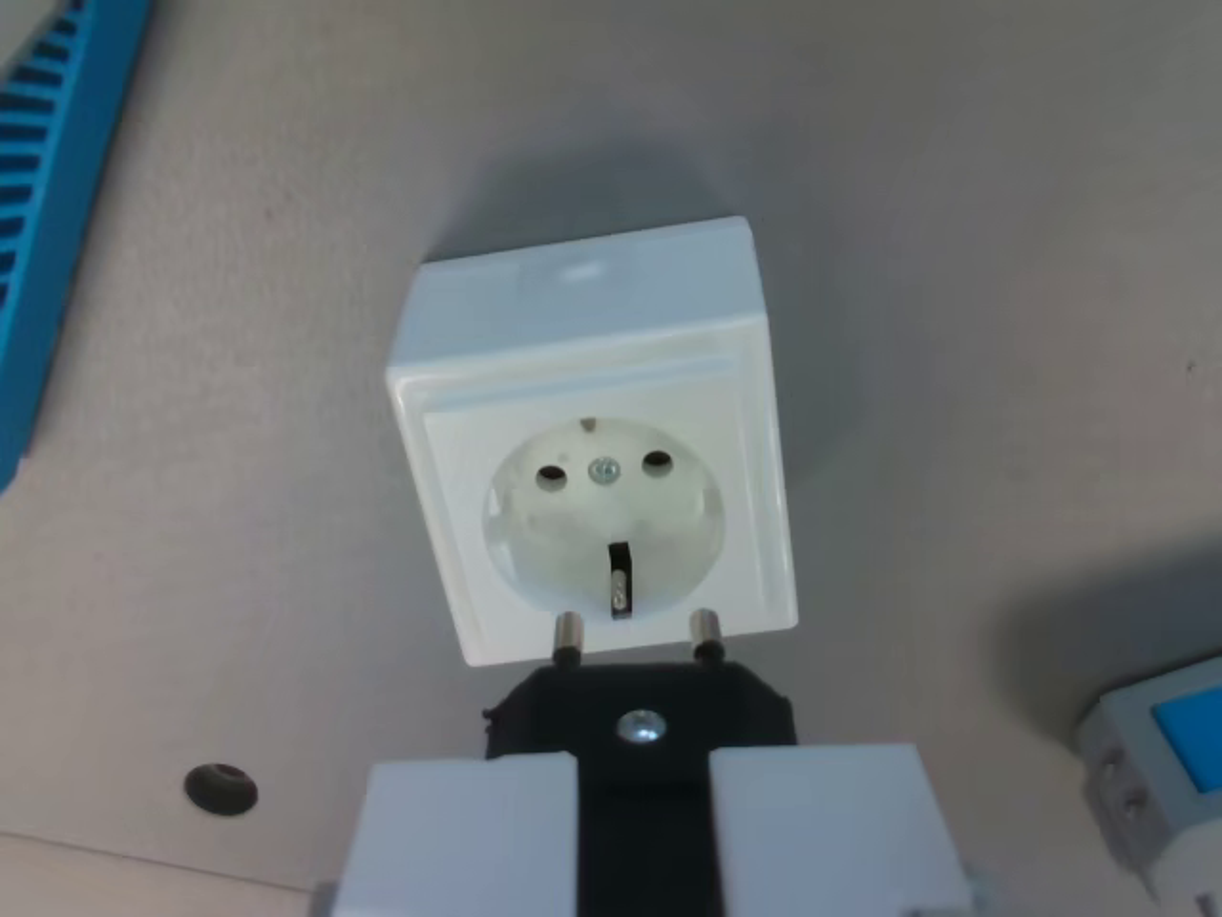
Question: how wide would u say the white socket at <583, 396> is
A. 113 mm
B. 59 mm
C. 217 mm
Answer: B

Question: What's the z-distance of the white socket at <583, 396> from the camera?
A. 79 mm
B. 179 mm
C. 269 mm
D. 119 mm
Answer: B

